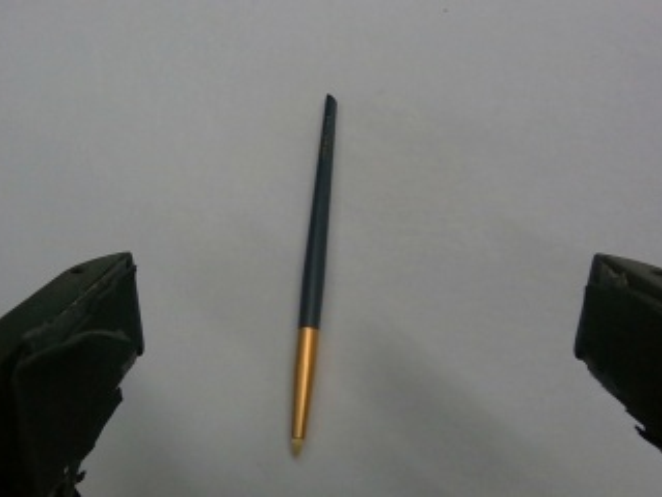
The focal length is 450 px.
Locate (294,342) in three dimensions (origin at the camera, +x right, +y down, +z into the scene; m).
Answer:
(-0.013, 0.033, 0.159)

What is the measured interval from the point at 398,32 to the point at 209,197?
0.413 feet

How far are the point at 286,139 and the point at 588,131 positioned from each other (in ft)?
0.419

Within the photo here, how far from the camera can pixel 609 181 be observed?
0.592ft

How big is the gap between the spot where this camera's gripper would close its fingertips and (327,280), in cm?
5.7

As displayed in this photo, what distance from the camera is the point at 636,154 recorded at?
0.185 meters

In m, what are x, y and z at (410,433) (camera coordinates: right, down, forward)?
(0.025, 0.059, 0.145)

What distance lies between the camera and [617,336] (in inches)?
3.20

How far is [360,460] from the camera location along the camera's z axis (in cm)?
14.2

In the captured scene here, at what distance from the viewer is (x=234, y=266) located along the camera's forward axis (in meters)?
0.174

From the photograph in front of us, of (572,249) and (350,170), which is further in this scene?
(350,170)

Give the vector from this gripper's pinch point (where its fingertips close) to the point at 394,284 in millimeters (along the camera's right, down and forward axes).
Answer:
(19, 7, 54)

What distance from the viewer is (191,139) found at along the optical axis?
20.2 centimetres

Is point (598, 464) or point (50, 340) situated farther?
point (598, 464)

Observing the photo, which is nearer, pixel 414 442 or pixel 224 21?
pixel 414 442

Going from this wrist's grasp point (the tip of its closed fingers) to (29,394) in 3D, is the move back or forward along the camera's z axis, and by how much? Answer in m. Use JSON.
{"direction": "back", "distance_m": 0.055}

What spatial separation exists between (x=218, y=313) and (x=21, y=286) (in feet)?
0.273

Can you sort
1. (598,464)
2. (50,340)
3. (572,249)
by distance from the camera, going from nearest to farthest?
(50,340) < (598,464) < (572,249)

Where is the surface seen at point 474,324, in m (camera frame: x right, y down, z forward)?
(0.050, 0.026, 0.159)

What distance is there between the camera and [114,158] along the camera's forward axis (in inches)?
7.89

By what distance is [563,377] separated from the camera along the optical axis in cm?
15.0

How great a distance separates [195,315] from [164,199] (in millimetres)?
55

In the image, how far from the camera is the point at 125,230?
18.3 centimetres

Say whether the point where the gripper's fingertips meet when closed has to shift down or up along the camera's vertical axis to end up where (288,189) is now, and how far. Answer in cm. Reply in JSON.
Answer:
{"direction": "up", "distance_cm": 3.1}

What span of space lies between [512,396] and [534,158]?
0.097m

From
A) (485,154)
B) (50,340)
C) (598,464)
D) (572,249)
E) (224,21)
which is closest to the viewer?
(50,340)

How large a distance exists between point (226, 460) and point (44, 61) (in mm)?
223
